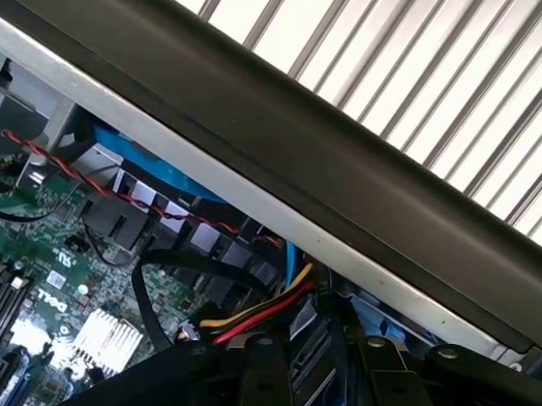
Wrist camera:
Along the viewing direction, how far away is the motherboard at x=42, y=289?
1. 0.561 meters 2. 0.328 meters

2.

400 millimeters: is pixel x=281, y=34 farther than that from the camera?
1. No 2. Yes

1.

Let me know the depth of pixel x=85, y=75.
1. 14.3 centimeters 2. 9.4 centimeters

1.

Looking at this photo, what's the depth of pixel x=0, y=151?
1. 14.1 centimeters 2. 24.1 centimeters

2.

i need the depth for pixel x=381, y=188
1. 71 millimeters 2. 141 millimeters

2.

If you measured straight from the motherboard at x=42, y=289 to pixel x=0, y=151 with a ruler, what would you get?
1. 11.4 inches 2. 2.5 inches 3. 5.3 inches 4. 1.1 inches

3.

